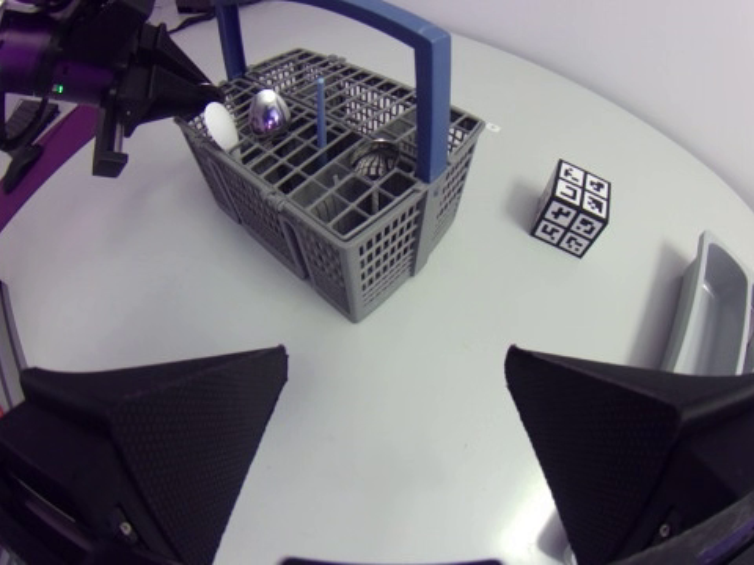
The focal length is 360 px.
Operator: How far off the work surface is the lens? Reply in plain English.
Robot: The camera is 27.0 cm above the work surface.
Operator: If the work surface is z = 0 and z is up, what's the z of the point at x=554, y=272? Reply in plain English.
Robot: Measured up from the work surface, the point at x=554, y=272 is at 0.0 cm.
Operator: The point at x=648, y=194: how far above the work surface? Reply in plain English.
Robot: Relative to the work surface, the height of the point at x=648, y=194 is 0.0 cm.
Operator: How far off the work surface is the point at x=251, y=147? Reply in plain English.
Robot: Relative to the work surface, the height of the point at x=251, y=147 is 11.8 cm.
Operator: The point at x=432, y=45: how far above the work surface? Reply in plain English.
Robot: Relative to the work surface, the height of the point at x=432, y=45 is 20.5 cm.
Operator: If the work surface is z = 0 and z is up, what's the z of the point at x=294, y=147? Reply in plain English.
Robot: Measured up from the work surface, the point at x=294, y=147 is at 11.4 cm.
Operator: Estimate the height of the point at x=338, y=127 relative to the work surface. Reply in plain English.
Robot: Measured up from the work surface, the point at x=338, y=127 is at 11.9 cm.
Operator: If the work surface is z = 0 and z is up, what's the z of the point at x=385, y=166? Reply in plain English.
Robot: Relative to the work surface, the height of the point at x=385, y=166 is 12.0 cm.
